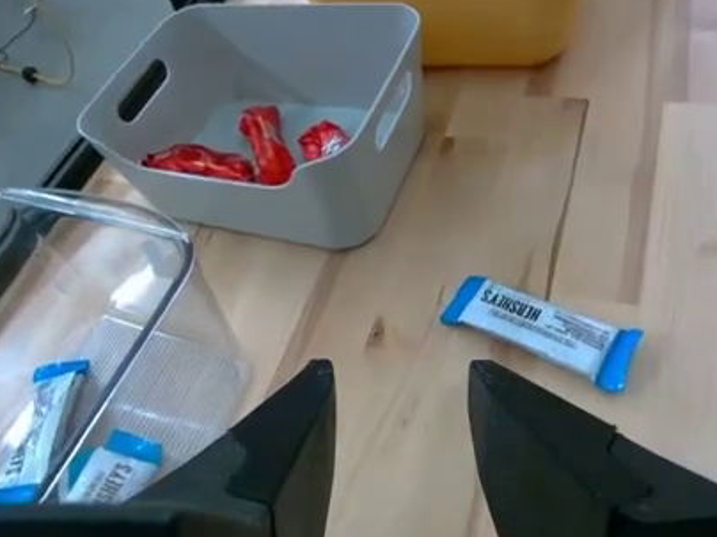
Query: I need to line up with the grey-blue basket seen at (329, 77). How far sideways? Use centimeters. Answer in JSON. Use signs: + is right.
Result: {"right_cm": -2.7}
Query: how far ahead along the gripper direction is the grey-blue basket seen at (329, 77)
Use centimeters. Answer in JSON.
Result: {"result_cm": 33.7}
